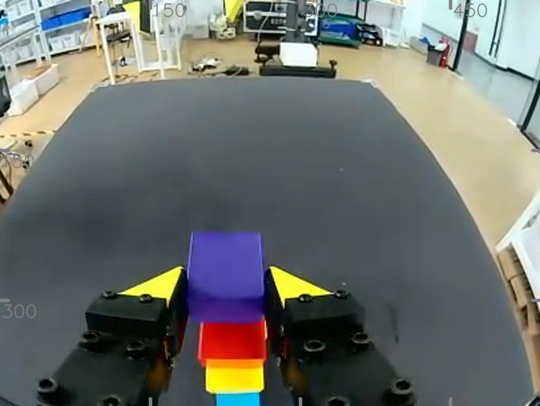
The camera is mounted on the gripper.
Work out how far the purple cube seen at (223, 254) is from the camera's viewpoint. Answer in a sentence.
The distance from the camera to the purple cube seen at (223, 254) is 4.1 inches.
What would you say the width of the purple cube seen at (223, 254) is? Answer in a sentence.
From the image, the width of the purple cube seen at (223, 254) is estimated at 1.1 inches.
